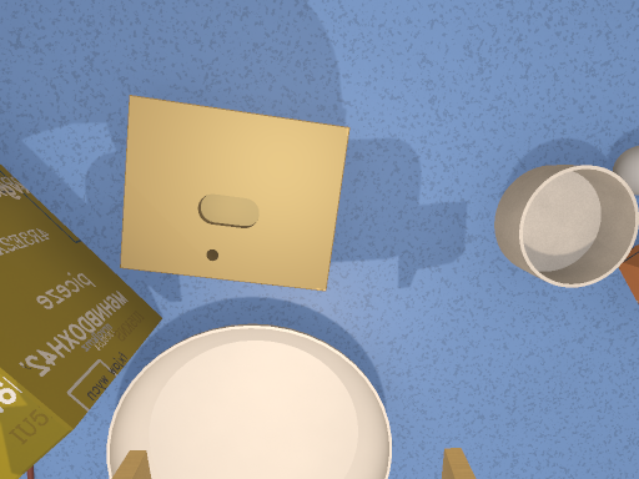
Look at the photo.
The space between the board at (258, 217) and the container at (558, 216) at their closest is 3 inches.
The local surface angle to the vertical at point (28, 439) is 90 degrees.
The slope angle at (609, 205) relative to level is 89 degrees.
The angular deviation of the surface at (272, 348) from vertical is 89 degrees.
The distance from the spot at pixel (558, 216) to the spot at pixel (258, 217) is 6 inches.
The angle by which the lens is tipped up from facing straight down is 12 degrees.
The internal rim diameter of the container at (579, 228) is 2 inches.
